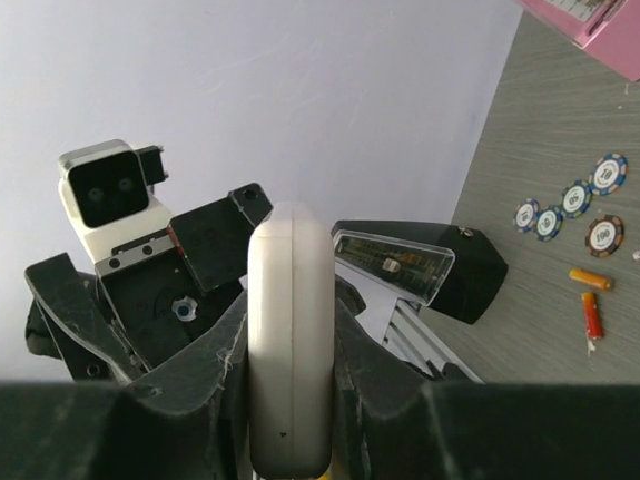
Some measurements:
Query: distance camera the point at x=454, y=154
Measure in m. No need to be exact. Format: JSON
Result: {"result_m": 0.78}
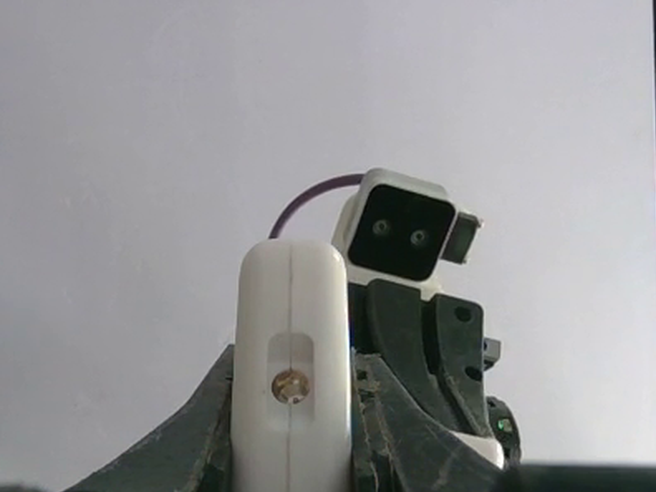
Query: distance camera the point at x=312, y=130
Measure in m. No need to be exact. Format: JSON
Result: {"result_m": 0.89}
